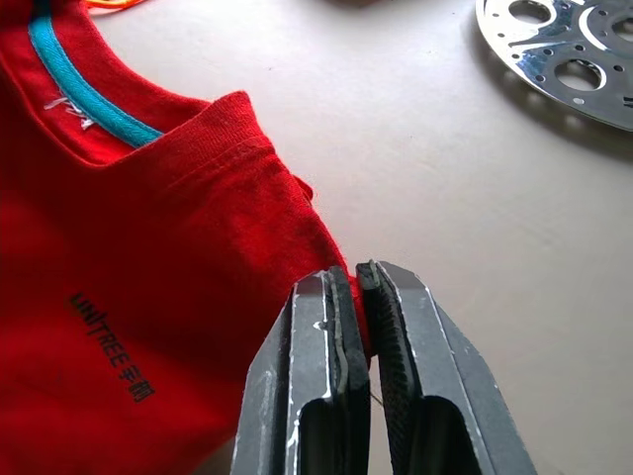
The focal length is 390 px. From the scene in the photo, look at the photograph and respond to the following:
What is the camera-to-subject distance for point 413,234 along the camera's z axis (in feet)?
0.65

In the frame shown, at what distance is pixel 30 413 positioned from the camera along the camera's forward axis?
135 millimetres

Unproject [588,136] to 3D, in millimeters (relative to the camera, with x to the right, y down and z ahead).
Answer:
(162, -61, 227)

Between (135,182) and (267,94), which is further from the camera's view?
(267,94)

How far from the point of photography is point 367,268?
0.310 ft

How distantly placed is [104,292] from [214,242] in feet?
0.20

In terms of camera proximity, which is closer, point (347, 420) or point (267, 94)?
point (347, 420)

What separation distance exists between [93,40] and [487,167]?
0.20m

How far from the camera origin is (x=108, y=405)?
132mm

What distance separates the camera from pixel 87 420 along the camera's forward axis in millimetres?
131

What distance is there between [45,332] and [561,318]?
8.54 inches

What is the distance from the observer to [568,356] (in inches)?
6.52

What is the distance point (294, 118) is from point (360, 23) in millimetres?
107

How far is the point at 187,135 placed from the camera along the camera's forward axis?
116 mm

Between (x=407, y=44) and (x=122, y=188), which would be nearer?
(x=122, y=188)

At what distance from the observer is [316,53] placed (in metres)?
0.27

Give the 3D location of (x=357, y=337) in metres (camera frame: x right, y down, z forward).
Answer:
(0.007, 0.019, 0.071)

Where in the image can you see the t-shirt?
(139, 257)
